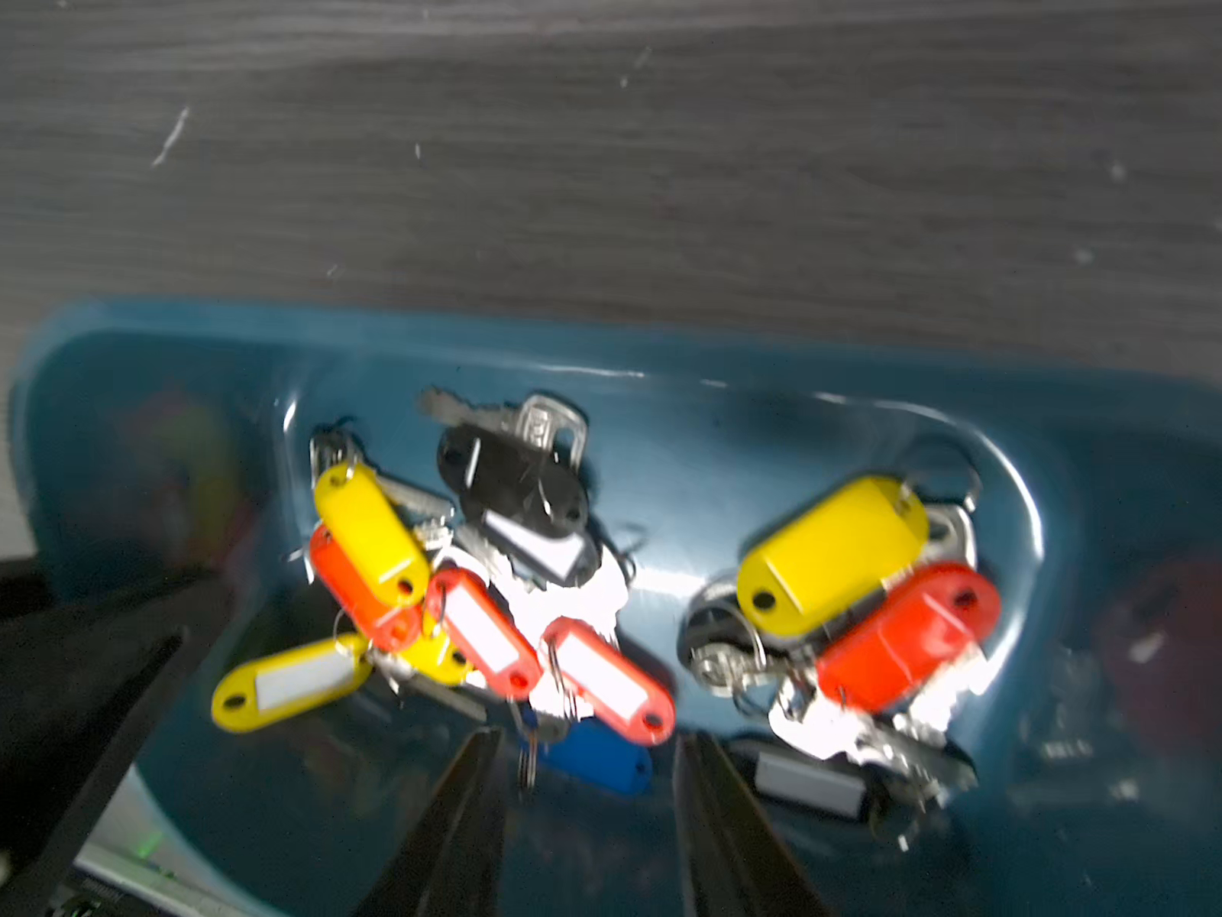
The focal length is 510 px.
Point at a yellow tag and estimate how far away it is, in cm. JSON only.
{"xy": [827, 558], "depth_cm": 12.6}
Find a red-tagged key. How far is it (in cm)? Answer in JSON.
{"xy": [939, 613], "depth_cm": 12.4}
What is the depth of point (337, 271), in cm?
15.1
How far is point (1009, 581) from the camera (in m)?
0.124
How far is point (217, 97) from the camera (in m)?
0.144
